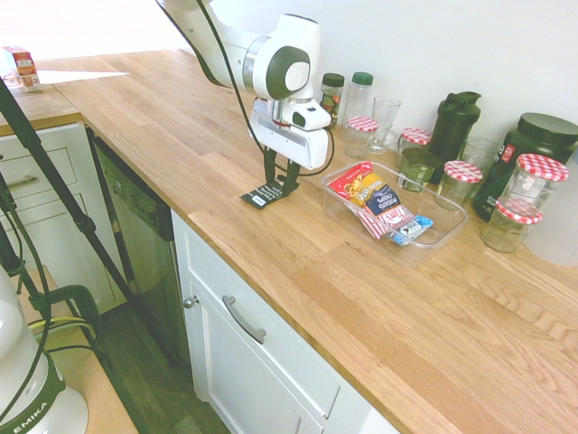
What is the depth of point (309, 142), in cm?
65.8
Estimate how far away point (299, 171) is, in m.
0.74
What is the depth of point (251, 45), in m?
0.55
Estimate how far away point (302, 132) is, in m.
0.66
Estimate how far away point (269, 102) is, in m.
0.68
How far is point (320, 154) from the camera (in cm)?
67.5
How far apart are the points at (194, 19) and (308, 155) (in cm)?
29.6
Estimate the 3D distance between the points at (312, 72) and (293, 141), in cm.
13.1
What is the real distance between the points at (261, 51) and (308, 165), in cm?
22.8
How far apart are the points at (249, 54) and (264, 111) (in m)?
0.18
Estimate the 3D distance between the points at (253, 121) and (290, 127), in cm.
11.4
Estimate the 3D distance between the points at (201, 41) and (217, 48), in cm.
3.4
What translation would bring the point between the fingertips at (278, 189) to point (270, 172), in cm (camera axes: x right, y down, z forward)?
-1.8, -3.8, -0.6
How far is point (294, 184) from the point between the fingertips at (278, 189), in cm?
5.1
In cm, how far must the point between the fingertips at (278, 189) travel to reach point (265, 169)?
5.3
